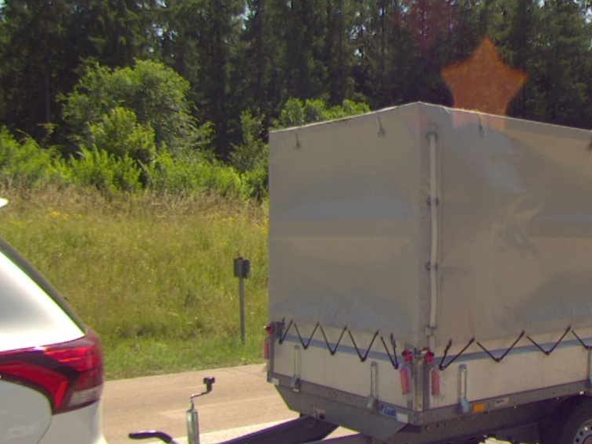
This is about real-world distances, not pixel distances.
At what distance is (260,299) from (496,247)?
1.33 metres

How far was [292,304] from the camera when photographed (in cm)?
309

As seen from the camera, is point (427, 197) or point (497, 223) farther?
point (427, 197)

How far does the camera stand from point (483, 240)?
12.5ft

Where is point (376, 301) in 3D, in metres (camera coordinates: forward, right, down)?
(4.62, 0.49, 0.46)

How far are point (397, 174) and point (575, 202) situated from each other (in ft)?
3.41

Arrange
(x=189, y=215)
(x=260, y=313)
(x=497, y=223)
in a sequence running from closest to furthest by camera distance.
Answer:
(x=189, y=215) < (x=260, y=313) < (x=497, y=223)

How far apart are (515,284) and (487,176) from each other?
0.54 meters

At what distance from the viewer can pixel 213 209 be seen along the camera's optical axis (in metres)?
3.07

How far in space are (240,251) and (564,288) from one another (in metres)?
1.92

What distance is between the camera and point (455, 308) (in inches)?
158

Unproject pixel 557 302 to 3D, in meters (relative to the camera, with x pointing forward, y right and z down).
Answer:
(3.95, 1.38, 0.41)

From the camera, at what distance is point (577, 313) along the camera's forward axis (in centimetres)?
406

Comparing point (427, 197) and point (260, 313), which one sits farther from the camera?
point (427, 197)

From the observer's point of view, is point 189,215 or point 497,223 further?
point 497,223

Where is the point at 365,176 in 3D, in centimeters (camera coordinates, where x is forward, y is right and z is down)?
(478, 44, -27)

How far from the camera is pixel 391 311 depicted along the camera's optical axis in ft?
14.7

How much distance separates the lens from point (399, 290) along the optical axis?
14.7 ft

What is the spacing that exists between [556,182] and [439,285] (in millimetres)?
824

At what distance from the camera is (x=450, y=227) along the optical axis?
4.06 metres

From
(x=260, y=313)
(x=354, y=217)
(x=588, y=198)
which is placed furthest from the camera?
(x=354, y=217)

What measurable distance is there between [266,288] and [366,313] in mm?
1795

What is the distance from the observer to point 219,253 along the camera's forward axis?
2.98m
